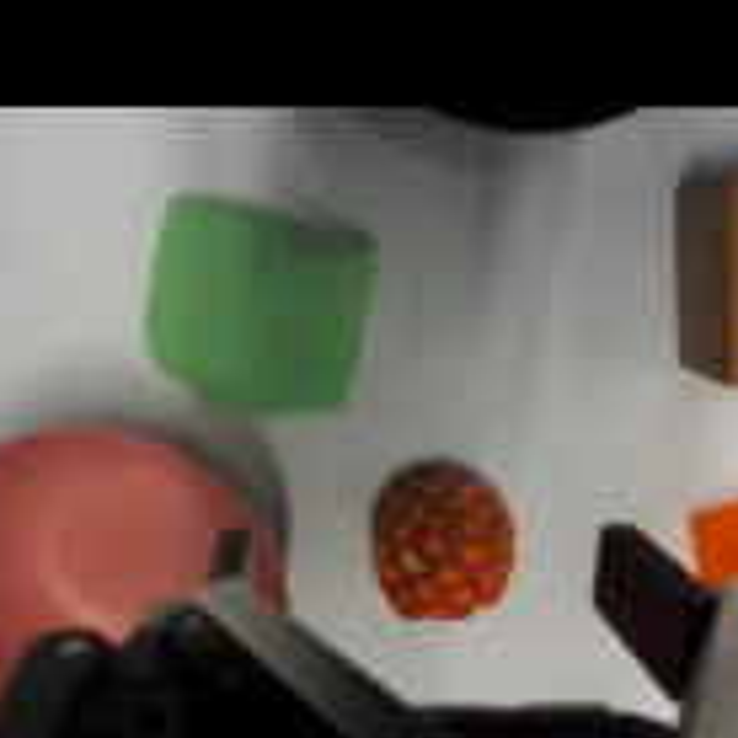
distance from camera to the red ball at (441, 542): 0.297 m
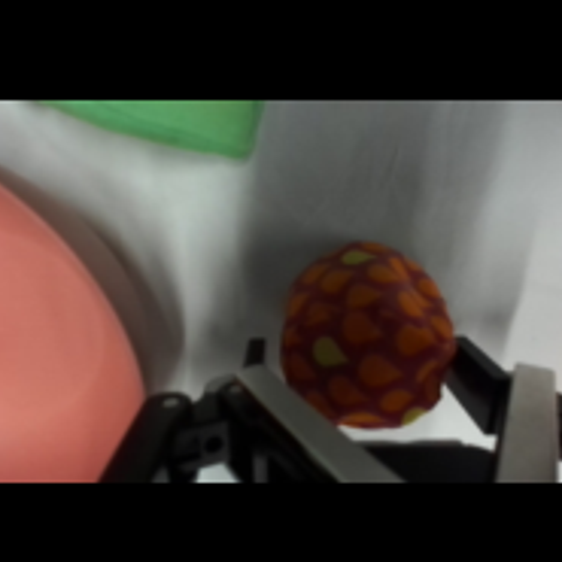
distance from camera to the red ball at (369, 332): 0.121 m
